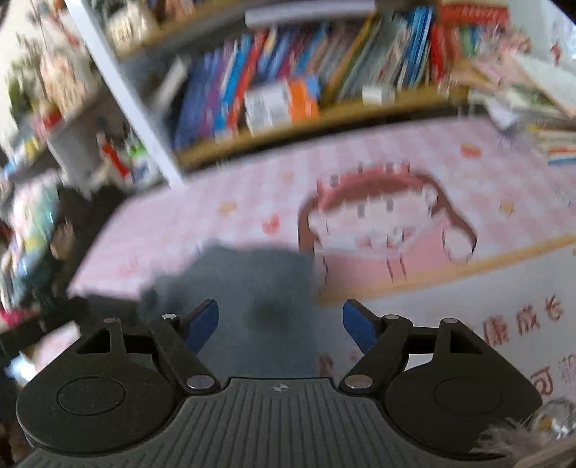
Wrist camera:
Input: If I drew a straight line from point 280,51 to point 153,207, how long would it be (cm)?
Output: Around 43.9 cm.
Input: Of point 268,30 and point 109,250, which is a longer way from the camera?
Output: Point 109,250.
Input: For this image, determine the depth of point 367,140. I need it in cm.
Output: Around 43.1 cm.
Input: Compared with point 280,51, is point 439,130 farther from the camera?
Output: No.
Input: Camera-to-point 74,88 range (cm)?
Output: Around 40.3 cm.
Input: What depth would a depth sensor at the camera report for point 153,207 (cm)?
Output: Around 57.7 cm.
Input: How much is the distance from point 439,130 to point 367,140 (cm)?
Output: Around 13.6 cm.
